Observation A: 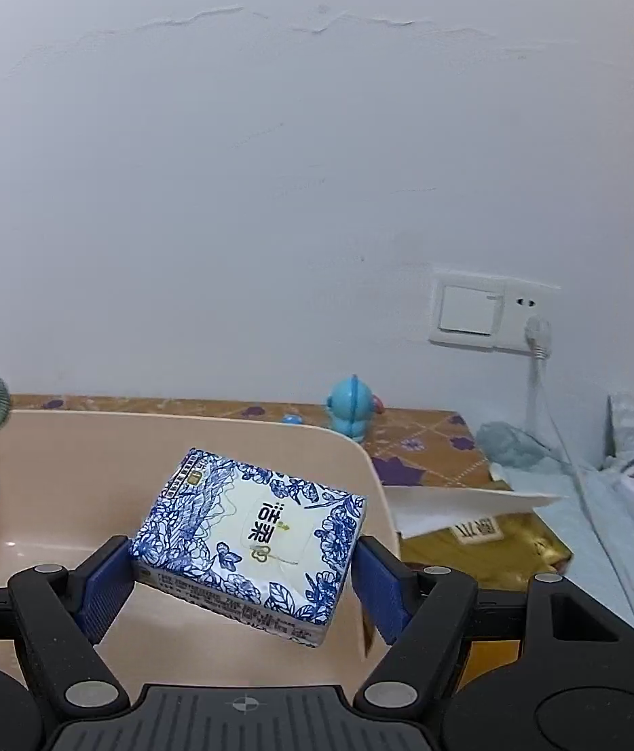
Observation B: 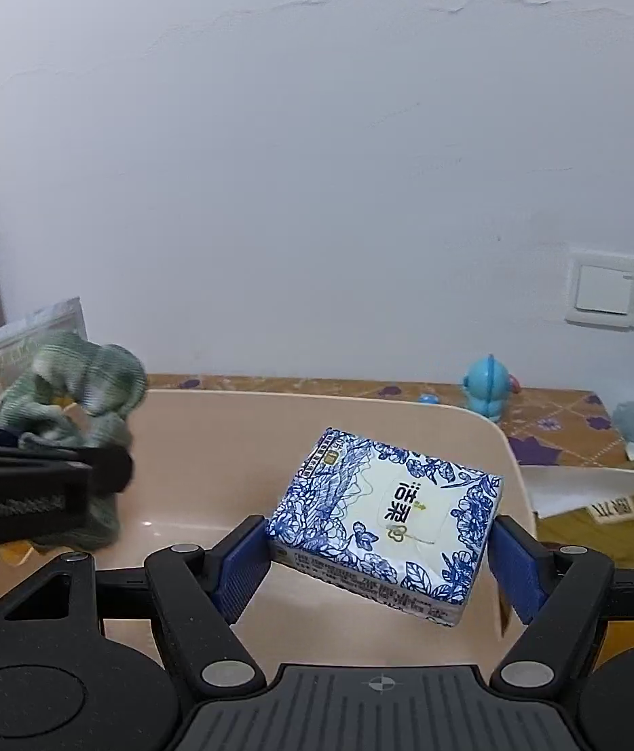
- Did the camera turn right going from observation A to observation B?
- no
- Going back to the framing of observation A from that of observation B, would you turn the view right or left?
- right
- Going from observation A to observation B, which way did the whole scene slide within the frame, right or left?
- right
